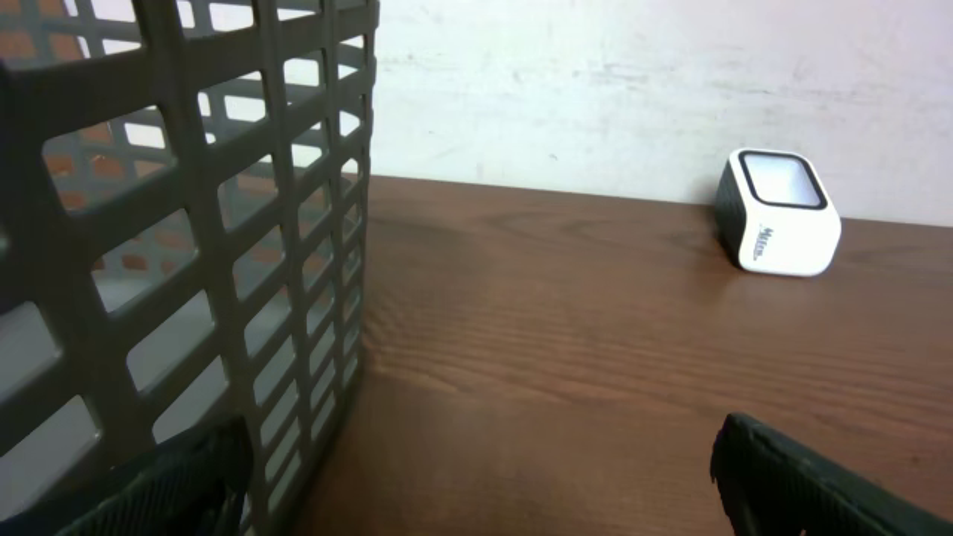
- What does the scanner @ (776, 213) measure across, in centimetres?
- The span of the scanner @ (776, 213) from edge to edge is 11.7 centimetres.
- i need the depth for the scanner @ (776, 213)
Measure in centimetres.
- In this image, the depth of the scanner @ (776, 213) is roughly 43.8 centimetres.
